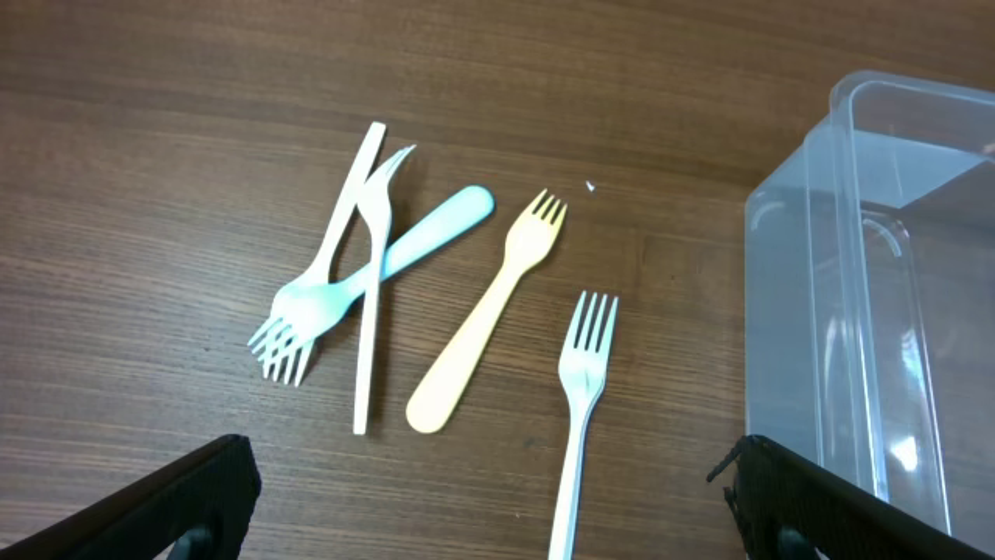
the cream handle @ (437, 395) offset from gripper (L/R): Left 3 cm.
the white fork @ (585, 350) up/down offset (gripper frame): Down 9 cm.
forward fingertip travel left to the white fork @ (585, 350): 17 cm.
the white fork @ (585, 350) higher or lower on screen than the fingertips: Higher.
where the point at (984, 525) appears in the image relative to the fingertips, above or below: Below.
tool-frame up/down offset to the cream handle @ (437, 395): Down 10 cm.
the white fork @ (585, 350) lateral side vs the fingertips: Right.
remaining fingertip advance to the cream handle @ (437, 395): 14 cm.
